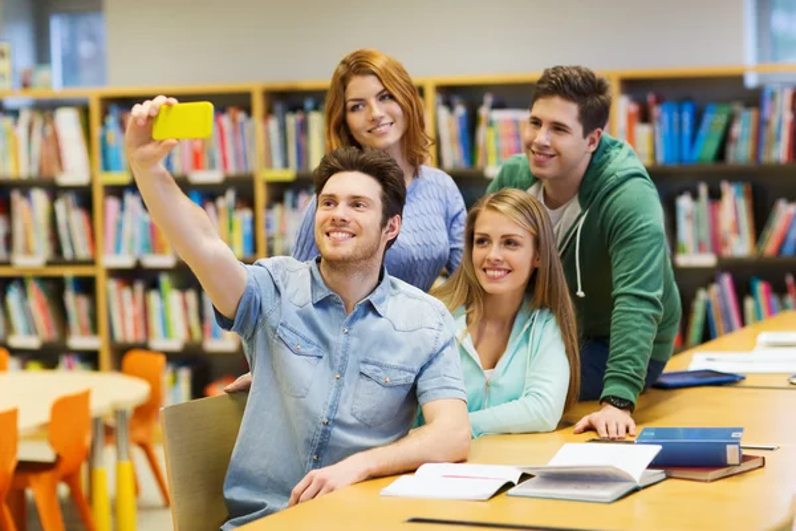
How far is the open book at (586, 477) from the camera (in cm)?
208.6
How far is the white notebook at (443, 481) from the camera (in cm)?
213.1
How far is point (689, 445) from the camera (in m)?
2.209
